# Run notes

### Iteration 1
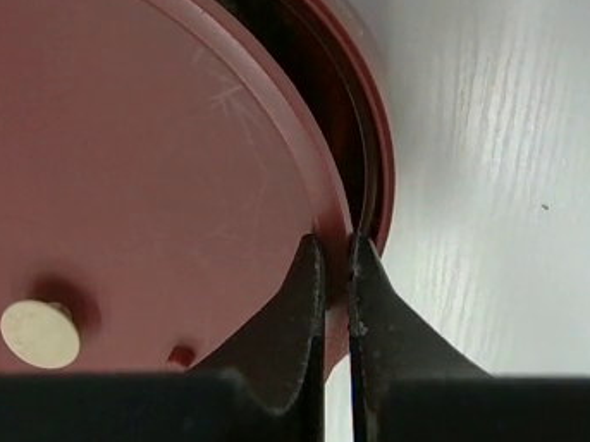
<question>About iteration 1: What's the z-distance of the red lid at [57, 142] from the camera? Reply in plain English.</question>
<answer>The camera is 15.6cm from the red lid at [57, 142].</answer>
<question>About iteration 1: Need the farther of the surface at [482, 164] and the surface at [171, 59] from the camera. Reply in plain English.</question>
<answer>The surface at [482, 164] is more distant.</answer>

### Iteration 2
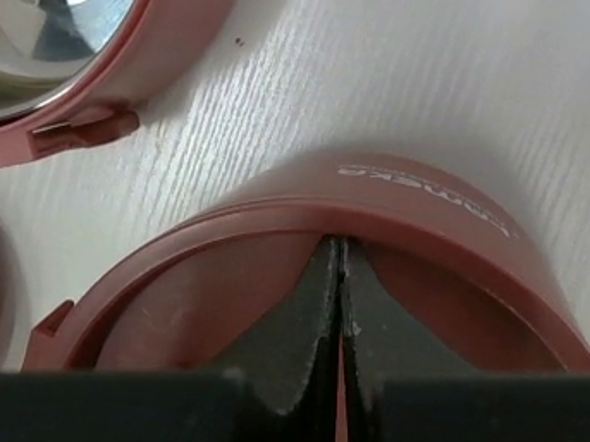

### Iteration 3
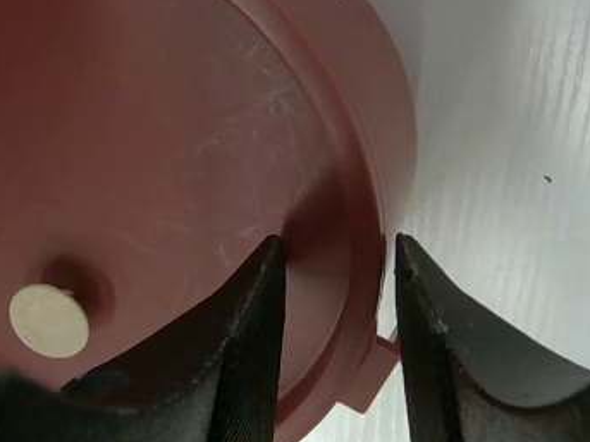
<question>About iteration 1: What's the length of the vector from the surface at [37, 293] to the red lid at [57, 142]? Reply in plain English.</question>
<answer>Approximately 4.4cm.</answer>
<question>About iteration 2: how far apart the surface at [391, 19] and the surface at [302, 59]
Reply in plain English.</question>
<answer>3.4cm or so.</answer>

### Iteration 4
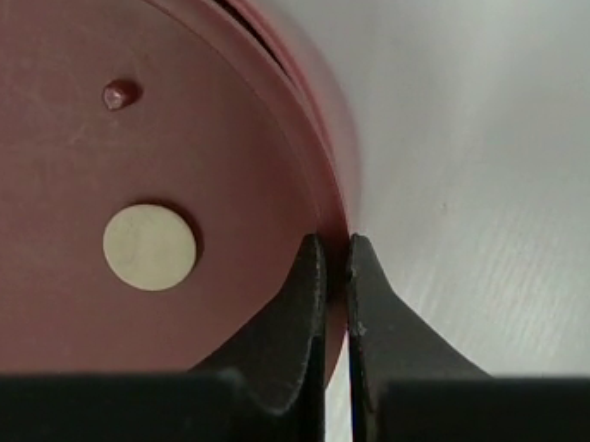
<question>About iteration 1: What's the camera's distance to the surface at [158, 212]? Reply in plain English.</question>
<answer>The camera is 15.9cm from the surface at [158, 212].</answer>
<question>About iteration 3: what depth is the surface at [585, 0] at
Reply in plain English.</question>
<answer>That's 19.5cm.</answer>
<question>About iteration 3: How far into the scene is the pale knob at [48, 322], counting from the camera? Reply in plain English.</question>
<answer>It's roughly 17.0cm from the lens.</answer>
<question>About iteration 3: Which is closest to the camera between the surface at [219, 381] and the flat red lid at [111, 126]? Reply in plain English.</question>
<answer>Pretty sure it's the surface at [219, 381].</answer>
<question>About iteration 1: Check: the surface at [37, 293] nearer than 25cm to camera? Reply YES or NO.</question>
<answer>YES</answer>
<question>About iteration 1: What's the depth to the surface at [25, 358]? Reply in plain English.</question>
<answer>Its depth is about 17.9cm.</answer>
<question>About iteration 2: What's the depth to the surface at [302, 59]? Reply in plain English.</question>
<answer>23.3cm from the camera.</answer>
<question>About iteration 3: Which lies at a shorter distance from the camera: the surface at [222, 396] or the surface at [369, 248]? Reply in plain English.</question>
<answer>I'd say the surface at [222, 396].</answer>
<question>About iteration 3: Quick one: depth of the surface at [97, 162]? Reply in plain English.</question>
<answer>Approximately 15.7cm.</answer>
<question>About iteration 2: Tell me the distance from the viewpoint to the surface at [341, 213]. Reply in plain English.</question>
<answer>Roughly 14.3cm from the viewpoint.</answer>
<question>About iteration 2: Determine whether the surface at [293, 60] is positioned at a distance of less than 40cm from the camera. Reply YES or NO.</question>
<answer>YES</answer>
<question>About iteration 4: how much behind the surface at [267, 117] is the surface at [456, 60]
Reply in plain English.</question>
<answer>Depth difference is 7.0cm.</answer>
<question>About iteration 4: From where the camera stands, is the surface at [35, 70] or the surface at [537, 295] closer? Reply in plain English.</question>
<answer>The nearer one is the surface at [35, 70].</answer>
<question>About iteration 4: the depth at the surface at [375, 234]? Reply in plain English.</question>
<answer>It's about 22.9cm away.</answer>
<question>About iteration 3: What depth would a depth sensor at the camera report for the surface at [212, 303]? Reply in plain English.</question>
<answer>It's about 10.8cm away.</answer>
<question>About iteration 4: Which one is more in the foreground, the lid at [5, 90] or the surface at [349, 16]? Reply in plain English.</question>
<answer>The lid at [5, 90].</answer>
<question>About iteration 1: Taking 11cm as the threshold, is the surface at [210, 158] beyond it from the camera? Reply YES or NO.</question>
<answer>YES</answer>
